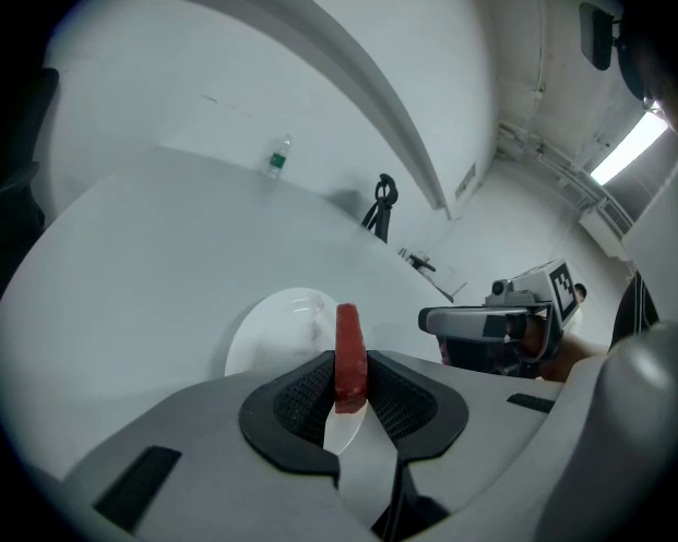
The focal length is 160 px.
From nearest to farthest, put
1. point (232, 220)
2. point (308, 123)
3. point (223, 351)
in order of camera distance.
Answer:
1. point (223, 351)
2. point (232, 220)
3. point (308, 123)

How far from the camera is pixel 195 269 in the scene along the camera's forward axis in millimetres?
145

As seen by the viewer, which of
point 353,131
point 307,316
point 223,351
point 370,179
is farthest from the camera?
point 370,179

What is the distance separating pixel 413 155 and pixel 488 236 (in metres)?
2.186

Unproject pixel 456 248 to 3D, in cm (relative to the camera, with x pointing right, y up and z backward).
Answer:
(211.3, 41.6, -256.2)

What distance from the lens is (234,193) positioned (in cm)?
34.4

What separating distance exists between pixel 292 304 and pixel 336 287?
3.90 inches

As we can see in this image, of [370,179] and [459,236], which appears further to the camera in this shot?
[459,236]

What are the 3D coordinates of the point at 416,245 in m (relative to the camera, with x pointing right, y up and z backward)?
(1.362, 0.445, -2.716)

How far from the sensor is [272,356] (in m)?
0.123

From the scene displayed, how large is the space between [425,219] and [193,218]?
2583 millimetres

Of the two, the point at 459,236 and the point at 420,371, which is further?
the point at 459,236

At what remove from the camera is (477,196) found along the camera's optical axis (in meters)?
2.246

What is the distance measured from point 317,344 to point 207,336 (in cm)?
10.0

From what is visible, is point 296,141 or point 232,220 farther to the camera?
point 296,141

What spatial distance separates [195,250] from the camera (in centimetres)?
16.3

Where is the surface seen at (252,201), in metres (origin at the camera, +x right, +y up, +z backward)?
(-0.213, 0.172, -0.364)

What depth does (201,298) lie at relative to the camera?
128mm

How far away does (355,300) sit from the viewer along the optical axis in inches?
10.27

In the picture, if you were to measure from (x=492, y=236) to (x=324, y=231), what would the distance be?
10.336 ft

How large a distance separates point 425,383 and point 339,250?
356 millimetres

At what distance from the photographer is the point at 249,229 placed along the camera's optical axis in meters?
0.262

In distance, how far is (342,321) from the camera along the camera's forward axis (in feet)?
0.385
